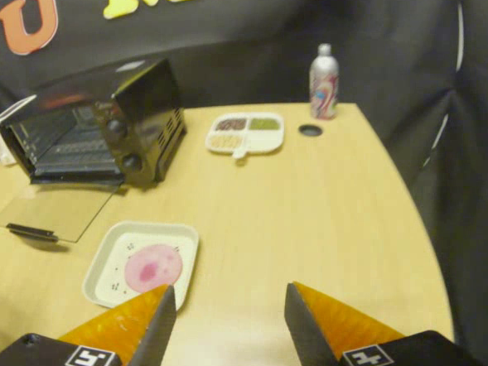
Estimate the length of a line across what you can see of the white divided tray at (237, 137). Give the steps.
Physical size ≈ 16.3 cm
Opposite edges: (206, 135), (283, 135)
Size in pixels = 283 - 206 = 77 px
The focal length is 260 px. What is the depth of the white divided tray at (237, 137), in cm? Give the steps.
Depth = focal length * physical size / size in pixels = 260 * 16.3 / 77 = 55.0 cm
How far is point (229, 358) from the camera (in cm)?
22.8
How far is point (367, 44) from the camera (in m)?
0.58
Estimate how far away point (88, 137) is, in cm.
61.3
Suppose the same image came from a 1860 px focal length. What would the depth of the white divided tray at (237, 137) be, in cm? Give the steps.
Depth = focal length * physical size / size in pixels = 1860 * 16.3 / 77 = 393.7 cm
